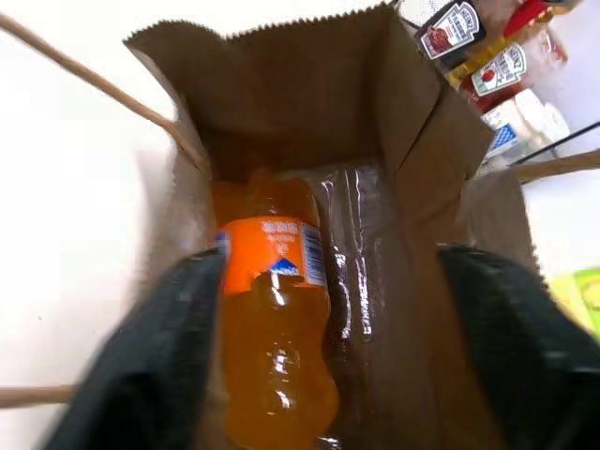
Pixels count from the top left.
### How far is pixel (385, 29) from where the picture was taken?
0.129 m

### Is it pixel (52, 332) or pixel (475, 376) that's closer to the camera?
pixel (475, 376)

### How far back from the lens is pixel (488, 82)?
0.468 m

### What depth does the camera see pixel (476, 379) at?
0.086 m

